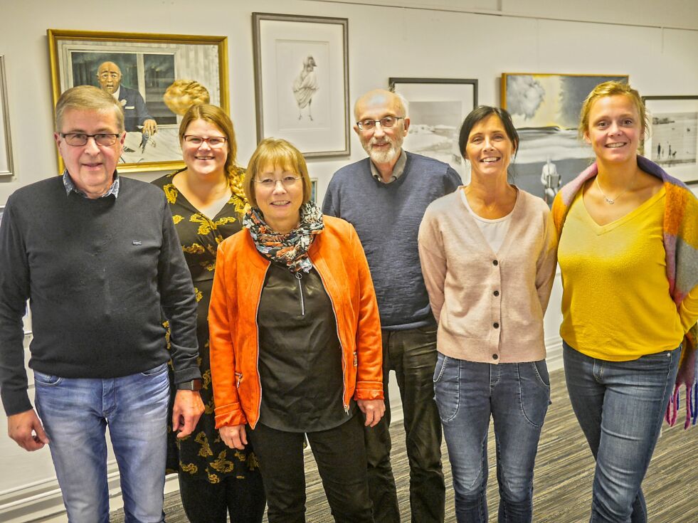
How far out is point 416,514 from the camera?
2494 millimetres

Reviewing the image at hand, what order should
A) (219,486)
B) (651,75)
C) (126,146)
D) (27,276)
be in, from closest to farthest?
(27,276) → (219,486) → (126,146) → (651,75)

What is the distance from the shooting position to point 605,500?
2072 millimetres

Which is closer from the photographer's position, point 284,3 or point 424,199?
point 424,199

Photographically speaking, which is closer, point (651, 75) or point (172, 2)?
point (172, 2)

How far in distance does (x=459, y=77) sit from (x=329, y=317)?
235cm

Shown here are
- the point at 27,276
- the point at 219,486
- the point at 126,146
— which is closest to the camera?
the point at 27,276

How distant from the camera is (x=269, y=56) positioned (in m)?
3.14

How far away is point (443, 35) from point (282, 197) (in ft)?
7.29

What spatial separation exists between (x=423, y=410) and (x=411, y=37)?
6.90 feet

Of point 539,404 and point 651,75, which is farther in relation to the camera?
point 651,75

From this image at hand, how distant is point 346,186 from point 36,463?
1.75 metres

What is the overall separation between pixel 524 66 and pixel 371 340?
8.93 ft

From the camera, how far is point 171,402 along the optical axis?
7.40 ft

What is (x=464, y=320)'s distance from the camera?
2057 millimetres

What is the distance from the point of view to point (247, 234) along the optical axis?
79.3 inches

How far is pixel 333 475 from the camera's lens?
6.70ft

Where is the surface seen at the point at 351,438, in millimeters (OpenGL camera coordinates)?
(6, -527, -2041)

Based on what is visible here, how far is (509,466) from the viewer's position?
2078 mm

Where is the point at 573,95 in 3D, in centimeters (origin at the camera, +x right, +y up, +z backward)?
(145, 107, -443)

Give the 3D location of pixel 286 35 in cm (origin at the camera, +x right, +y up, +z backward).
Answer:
(-29, 104, -315)

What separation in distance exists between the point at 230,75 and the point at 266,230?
4.40 ft

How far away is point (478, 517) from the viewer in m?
2.17
